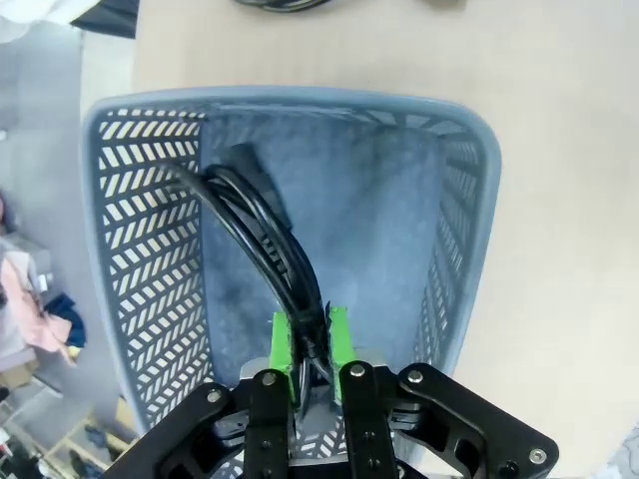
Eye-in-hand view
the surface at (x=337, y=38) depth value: 9.5 in.
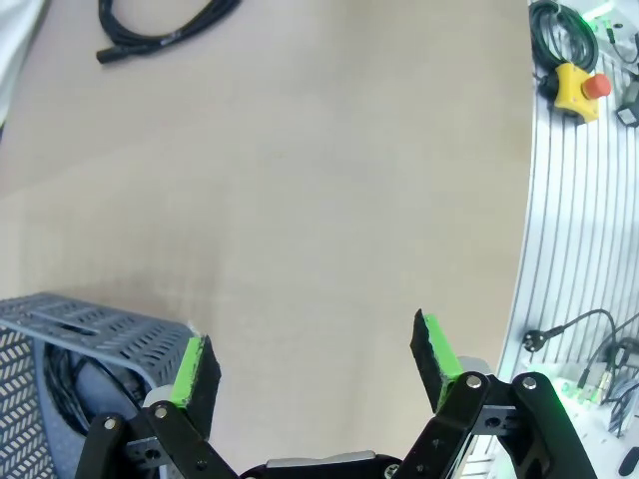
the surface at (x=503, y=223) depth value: 13.1 in.
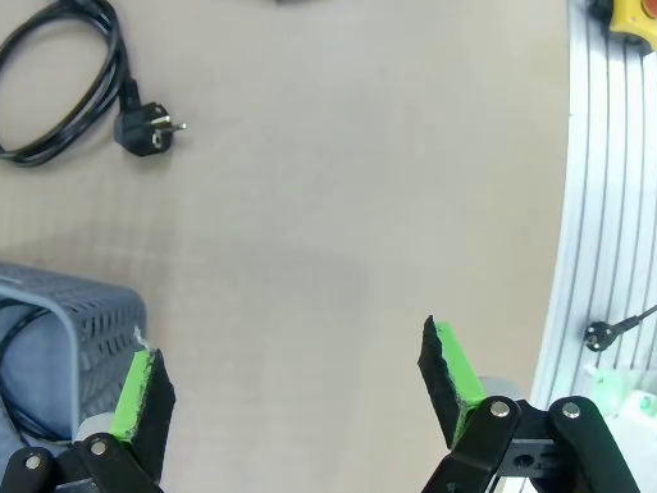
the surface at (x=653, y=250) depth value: 19.1 in.
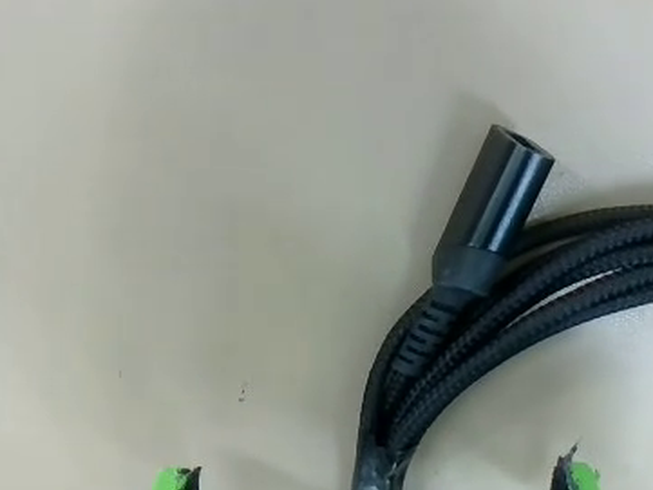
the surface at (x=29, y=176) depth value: 5.5 in.
